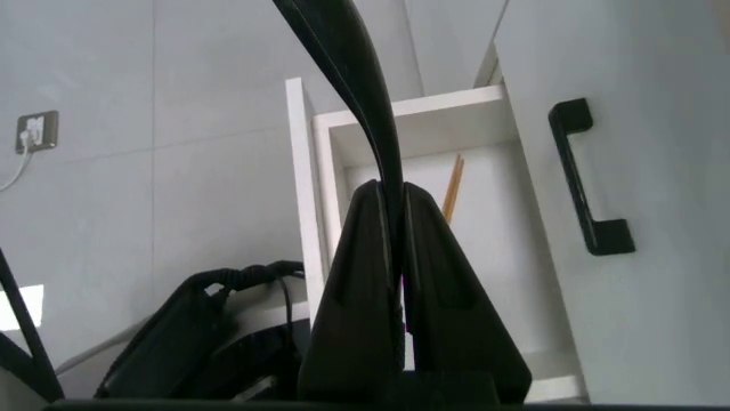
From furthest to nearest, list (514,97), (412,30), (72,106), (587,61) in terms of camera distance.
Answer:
(72,106) → (412,30) → (514,97) → (587,61)

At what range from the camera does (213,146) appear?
101.0cm

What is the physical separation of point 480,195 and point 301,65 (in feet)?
2.288

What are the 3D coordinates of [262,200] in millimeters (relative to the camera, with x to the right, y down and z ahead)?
(-257, -5, 955)

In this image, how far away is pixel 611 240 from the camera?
0.730 ft

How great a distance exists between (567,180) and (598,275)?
0.067 metres

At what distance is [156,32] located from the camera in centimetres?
112.2

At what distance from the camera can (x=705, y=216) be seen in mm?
157

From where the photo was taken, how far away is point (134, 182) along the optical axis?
40.26 inches

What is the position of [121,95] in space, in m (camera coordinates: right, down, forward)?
(-0.709, -0.313, 1.090)

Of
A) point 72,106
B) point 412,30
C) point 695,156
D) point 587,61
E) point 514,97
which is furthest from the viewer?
point 72,106

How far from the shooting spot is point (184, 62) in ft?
3.555

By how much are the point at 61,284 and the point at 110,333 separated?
20.5cm

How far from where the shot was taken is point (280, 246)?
922 mm

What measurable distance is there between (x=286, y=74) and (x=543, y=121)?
0.859 meters

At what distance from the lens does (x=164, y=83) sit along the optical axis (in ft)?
3.532

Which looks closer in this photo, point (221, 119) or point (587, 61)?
point (587, 61)

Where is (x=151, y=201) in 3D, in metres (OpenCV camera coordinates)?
(-0.571, -0.002, 1.002)

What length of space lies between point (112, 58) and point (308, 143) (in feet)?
3.534

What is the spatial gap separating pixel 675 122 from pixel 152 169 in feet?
3.673

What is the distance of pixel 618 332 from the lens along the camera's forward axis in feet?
0.784

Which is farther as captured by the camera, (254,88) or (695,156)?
(254,88)

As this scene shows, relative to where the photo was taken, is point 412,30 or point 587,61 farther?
point 412,30
